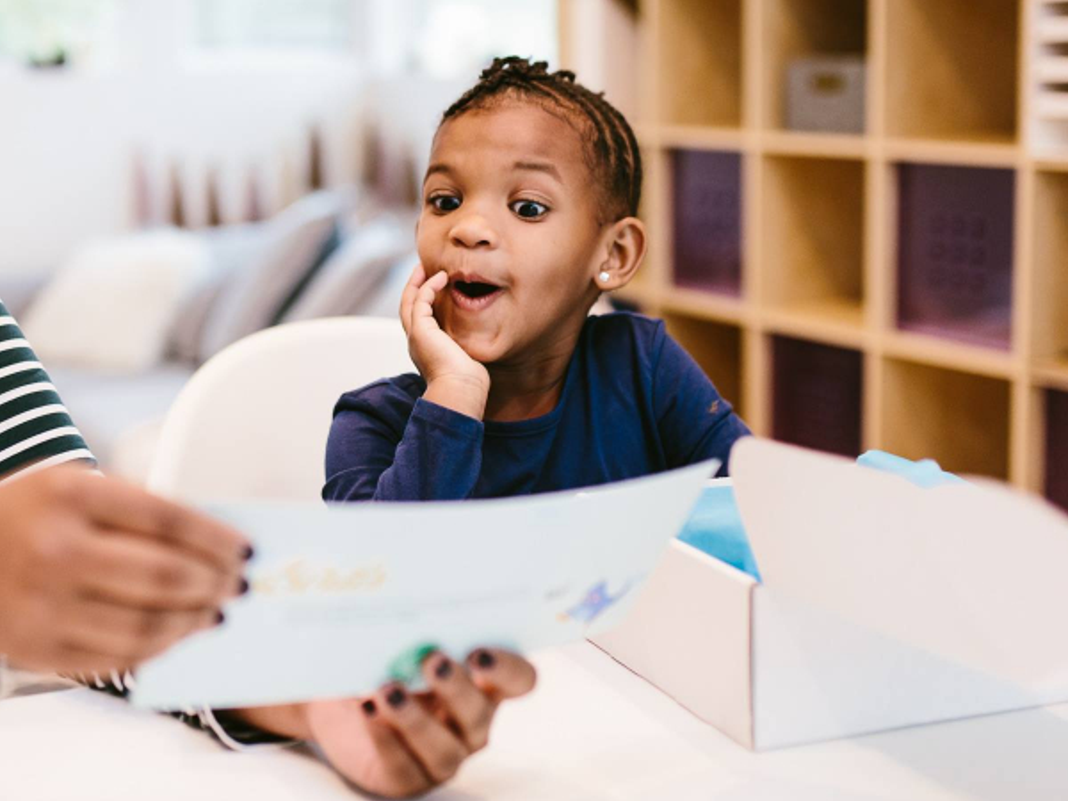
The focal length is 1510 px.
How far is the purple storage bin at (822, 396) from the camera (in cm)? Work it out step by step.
Endpoints: (817, 342), (817, 450)
Physical size ≈ 19.4 cm
Size in pixels = 450 − 342 = 108 px
Depth = focal length × physical size ÷ size in pixels = 1510 × 19.4 ÷ 108 = 271.2 cm
